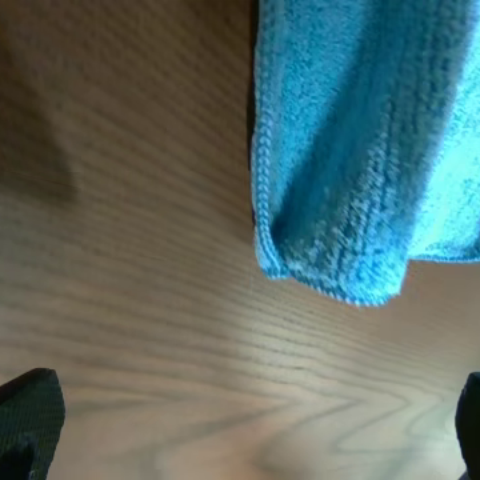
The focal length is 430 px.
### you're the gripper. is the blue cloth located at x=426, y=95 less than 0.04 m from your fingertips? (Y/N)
N

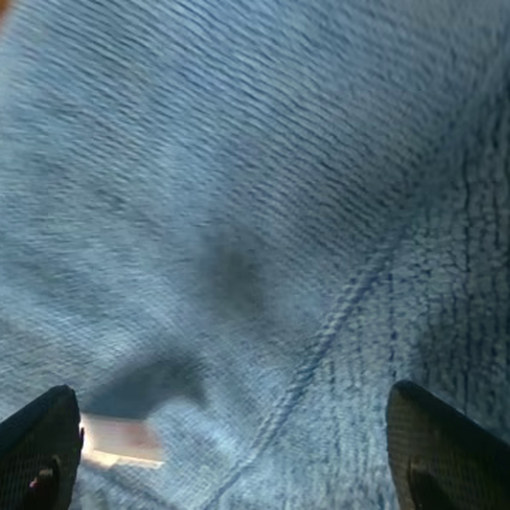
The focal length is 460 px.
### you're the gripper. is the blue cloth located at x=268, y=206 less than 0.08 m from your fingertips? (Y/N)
Y

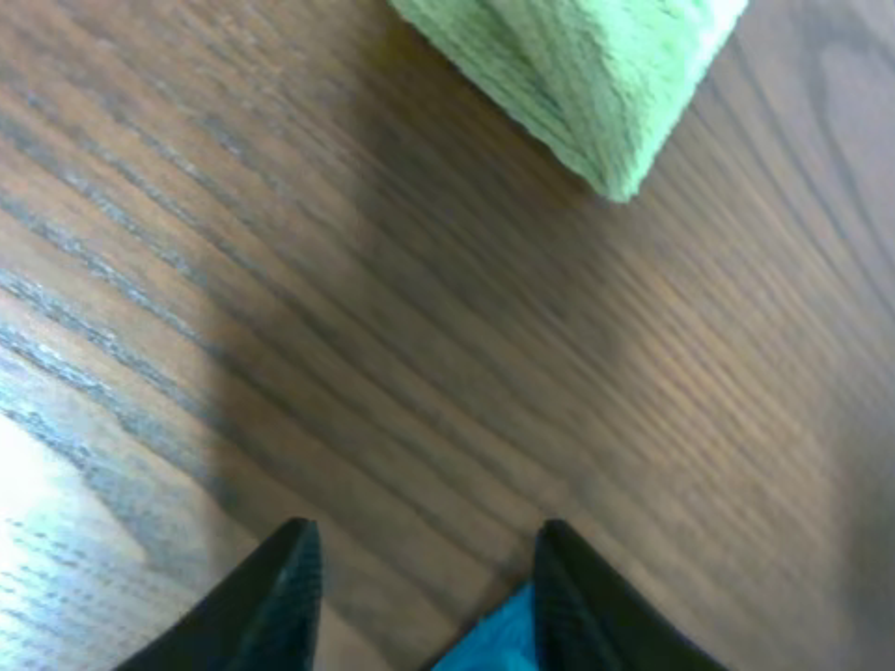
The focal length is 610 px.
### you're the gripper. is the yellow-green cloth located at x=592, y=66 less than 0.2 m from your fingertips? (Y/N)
Y

